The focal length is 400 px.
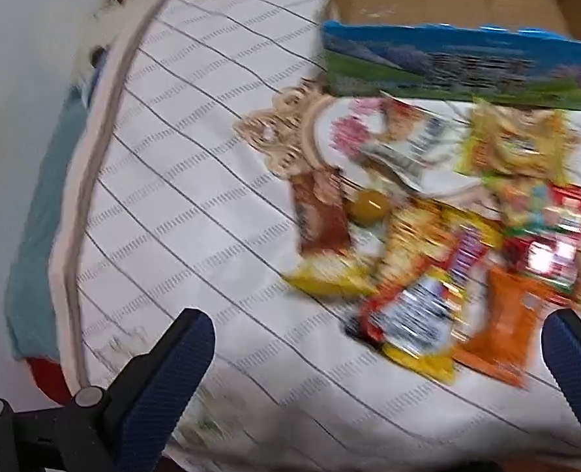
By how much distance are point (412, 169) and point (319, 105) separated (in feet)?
0.460

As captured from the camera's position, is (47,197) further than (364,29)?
Yes

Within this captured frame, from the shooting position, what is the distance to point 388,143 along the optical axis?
43.6 centimetres

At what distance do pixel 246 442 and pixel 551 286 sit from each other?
0.382 meters

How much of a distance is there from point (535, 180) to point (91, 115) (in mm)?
606

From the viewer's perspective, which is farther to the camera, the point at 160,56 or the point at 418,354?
the point at 160,56

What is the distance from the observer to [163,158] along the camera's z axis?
1.598 feet

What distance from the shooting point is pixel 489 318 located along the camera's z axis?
1.210 feet

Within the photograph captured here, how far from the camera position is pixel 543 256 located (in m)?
0.375

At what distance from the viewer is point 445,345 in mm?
370

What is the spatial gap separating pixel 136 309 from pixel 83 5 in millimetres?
1104

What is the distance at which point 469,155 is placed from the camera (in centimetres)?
41.4

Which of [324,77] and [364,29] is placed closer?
[364,29]

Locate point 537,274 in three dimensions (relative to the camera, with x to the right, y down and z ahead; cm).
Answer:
(26.3, 4.8, 37.3)

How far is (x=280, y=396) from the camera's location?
412 mm

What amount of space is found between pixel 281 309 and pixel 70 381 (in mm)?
309

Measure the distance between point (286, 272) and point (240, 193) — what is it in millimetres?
106

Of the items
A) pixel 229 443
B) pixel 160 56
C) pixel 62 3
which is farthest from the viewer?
pixel 62 3

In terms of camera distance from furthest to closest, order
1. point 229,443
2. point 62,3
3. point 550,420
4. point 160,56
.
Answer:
1. point 62,3
2. point 160,56
3. point 229,443
4. point 550,420

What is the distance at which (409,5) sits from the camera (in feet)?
1.594

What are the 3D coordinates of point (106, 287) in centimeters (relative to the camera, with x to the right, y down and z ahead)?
(-23.3, 6.7, 46.3)

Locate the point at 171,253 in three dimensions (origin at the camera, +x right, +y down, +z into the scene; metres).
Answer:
(-0.141, 0.022, 0.460)

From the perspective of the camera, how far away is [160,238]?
466 mm
